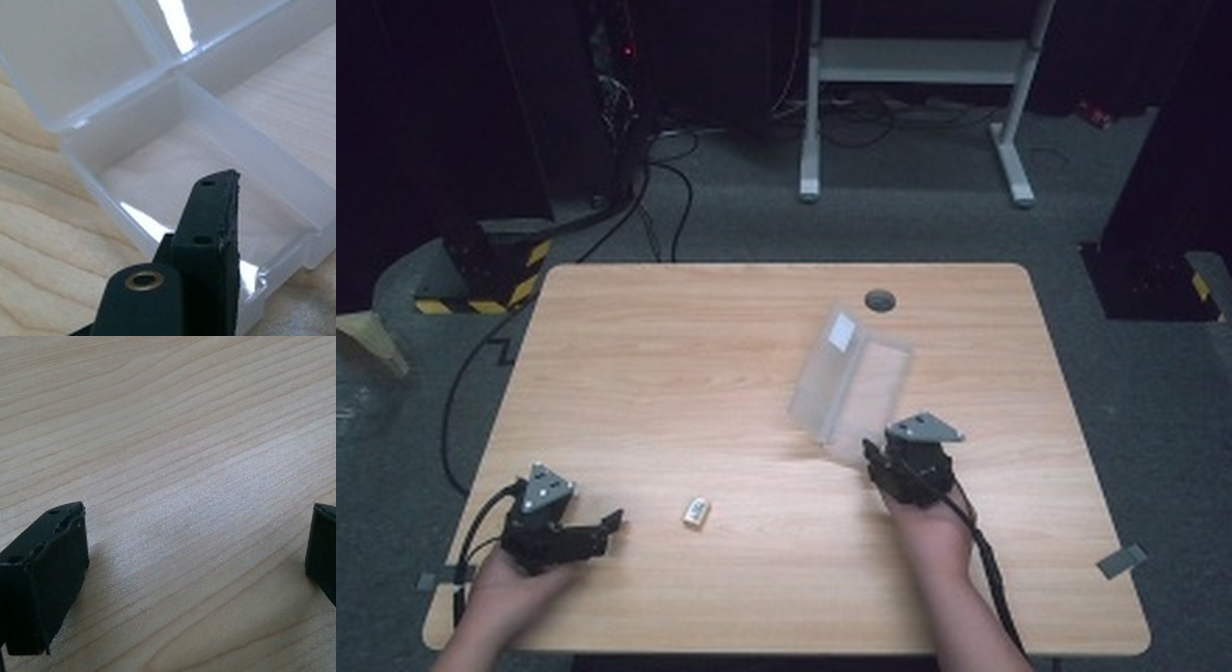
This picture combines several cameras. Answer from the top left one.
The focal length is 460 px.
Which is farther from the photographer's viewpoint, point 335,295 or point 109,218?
point 109,218

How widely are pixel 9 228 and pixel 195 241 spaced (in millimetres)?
85

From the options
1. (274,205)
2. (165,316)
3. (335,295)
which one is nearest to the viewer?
(165,316)

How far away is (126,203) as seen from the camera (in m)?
0.142

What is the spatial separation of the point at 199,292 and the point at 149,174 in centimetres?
7.7

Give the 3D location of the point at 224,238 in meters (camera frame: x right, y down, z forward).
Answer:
(0.009, 0.012, 0.075)

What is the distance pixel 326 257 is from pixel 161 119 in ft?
0.242

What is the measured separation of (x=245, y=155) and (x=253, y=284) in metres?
0.043

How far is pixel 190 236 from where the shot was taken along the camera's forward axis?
7.5 centimetres

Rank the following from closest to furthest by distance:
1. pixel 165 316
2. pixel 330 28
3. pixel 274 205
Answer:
pixel 165 316 → pixel 274 205 → pixel 330 28

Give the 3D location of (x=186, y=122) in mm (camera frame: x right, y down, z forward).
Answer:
(7, -16, 159)

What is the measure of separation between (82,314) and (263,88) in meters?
0.097

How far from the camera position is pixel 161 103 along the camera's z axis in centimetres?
16.2

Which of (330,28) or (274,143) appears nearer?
(274,143)

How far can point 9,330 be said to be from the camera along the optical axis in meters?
0.124

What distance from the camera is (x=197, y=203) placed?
8.6 centimetres

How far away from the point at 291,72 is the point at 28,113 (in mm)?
95

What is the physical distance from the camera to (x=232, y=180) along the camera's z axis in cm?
9.4

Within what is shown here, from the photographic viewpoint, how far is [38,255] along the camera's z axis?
0.447 feet

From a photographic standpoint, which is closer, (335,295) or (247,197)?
(335,295)

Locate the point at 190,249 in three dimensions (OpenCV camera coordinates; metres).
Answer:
(0.004, 0.013, 0.072)

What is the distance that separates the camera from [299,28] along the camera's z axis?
176mm

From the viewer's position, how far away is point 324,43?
0.574 feet
